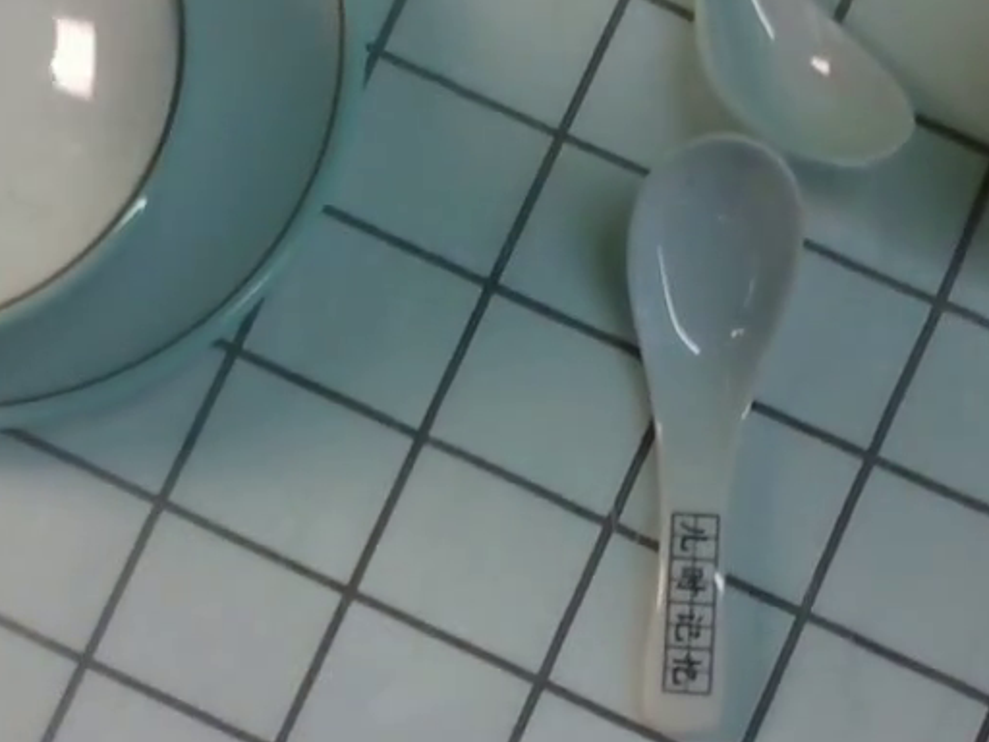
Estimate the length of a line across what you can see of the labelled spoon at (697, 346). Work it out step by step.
True size ≈ 13.3 cm
Edges: (639, 720), (731, 136)
Size in the image = sqrt((731 - 639)^2 + (720 - 136)^2) = 591 px
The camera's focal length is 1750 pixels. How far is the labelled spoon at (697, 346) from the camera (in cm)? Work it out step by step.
Depth = focal length * true size / size in the image = 1750 * 13.3 / 591 = 39.4 cm
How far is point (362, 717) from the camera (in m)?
0.397
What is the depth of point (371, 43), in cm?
41.8
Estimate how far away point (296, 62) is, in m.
0.402
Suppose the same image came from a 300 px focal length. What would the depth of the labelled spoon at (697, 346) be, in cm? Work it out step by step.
Depth = focal length * true size / size in the image = 300 * 13.3 / 591 = 6.8 cm
